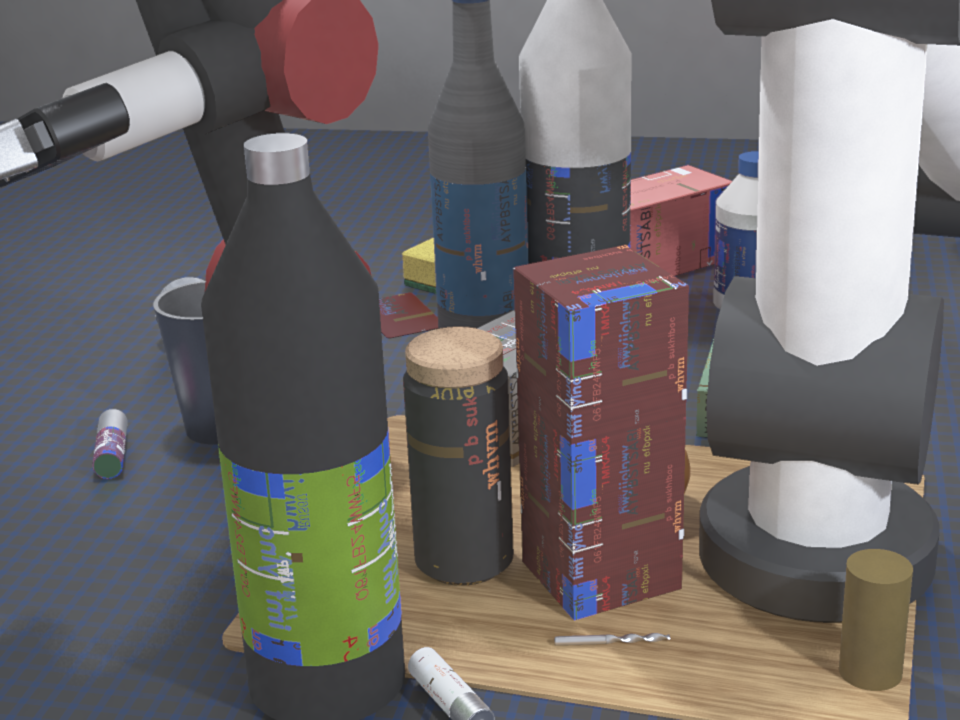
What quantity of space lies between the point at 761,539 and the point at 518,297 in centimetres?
20.6

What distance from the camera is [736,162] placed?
5.517 feet

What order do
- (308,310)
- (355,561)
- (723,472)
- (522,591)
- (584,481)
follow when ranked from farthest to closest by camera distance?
1. (723,472)
2. (522,591)
3. (584,481)
4. (355,561)
5. (308,310)

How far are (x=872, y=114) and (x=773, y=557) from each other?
26.8cm

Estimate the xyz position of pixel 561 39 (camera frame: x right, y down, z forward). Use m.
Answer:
(0.062, -0.243, 1.157)

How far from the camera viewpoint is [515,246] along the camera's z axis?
3.962 ft

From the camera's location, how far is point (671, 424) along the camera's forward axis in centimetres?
87.1

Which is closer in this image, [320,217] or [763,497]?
[320,217]

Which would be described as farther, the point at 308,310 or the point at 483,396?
the point at 483,396

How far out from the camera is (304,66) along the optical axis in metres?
0.89

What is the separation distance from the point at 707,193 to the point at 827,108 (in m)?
0.61

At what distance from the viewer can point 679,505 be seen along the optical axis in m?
0.90

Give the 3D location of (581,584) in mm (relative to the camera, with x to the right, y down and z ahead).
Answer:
(59, 131, 888)

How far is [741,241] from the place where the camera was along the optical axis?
4.177ft

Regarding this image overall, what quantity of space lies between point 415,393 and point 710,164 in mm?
878

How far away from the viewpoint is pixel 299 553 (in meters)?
0.77

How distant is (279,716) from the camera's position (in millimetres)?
822
